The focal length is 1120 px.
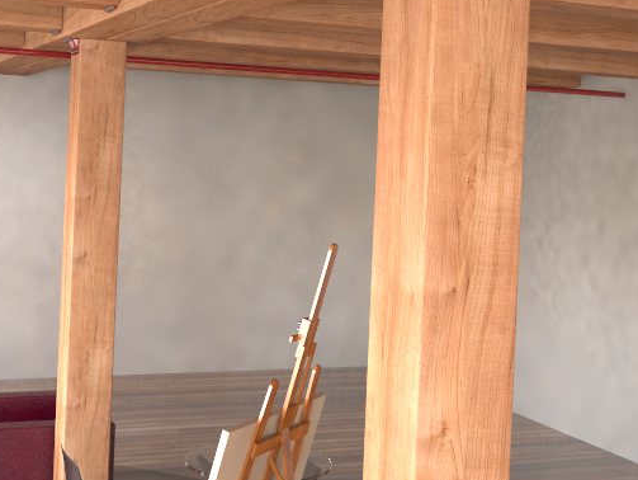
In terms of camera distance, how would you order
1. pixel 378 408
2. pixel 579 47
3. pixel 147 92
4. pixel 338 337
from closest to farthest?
1. pixel 378 408
2. pixel 579 47
3. pixel 147 92
4. pixel 338 337

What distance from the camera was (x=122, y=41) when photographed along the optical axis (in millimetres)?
6935

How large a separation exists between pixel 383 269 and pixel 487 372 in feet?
1.27

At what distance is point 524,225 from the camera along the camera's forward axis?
10.9 m

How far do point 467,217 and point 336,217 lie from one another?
9875mm

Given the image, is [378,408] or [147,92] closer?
[378,408]

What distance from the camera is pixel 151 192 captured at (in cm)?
1190

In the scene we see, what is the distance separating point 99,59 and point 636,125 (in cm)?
477

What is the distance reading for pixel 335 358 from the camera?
12.9 metres

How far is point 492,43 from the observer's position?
2.91 m

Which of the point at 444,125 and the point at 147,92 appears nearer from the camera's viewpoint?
the point at 444,125

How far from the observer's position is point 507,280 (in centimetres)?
299

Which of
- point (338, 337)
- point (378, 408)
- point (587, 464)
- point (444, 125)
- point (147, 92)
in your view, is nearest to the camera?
point (444, 125)

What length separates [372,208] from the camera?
13.0 metres

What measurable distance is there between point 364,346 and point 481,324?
33.3 feet

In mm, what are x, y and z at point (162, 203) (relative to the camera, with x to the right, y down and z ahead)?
(-1666, -388, 11956)

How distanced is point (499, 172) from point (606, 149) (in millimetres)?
7161

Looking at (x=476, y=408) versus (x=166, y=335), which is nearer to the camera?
(x=476, y=408)

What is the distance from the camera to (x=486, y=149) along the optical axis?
294 cm

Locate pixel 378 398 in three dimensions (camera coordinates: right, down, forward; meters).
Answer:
(0.16, 0.43, 3.11)

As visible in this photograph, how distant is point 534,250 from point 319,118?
3.10m

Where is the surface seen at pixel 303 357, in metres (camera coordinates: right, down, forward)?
(-0.05, 0.39, 3.84)

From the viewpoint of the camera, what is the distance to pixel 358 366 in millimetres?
13077
